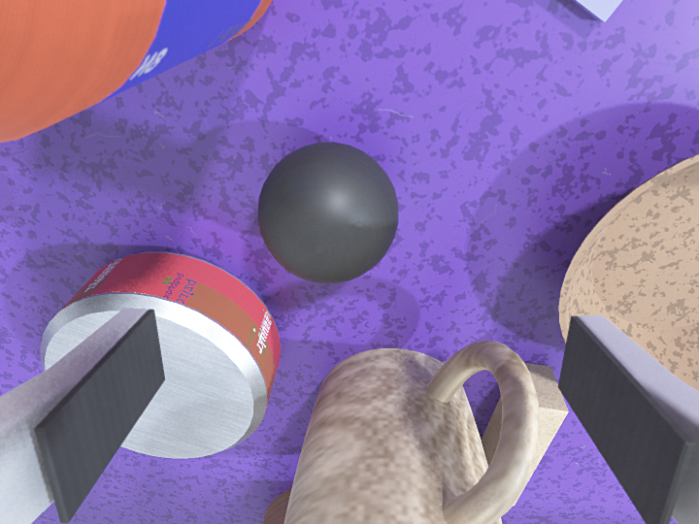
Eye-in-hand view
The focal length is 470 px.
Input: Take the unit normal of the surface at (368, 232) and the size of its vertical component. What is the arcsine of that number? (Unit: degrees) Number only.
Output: 53
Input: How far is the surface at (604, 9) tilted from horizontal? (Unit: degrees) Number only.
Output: 0
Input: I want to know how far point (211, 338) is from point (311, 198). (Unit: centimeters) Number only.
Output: 6.5
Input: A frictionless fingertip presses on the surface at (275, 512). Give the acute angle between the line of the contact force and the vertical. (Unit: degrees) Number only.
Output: 90
